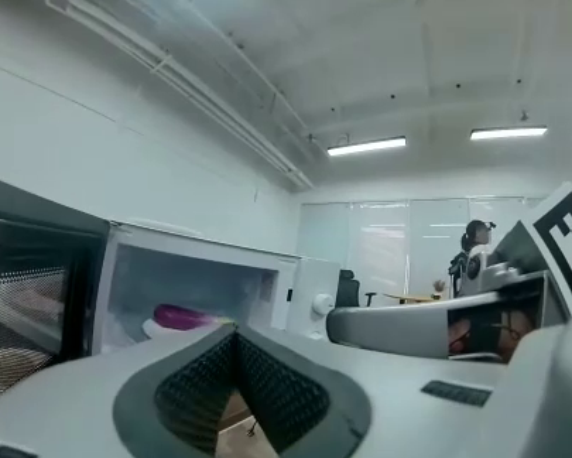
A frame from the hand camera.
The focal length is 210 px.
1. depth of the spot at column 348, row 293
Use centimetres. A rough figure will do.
Somewhere near 281 cm.
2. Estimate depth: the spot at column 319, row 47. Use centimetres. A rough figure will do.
It's roughly 230 cm from the lens.
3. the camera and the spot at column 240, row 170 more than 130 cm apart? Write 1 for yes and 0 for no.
1
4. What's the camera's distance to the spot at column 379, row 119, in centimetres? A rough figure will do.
340 cm or so.
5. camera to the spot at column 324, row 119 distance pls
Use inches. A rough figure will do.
Around 144 in.
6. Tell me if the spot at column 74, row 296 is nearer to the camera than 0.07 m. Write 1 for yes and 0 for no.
0
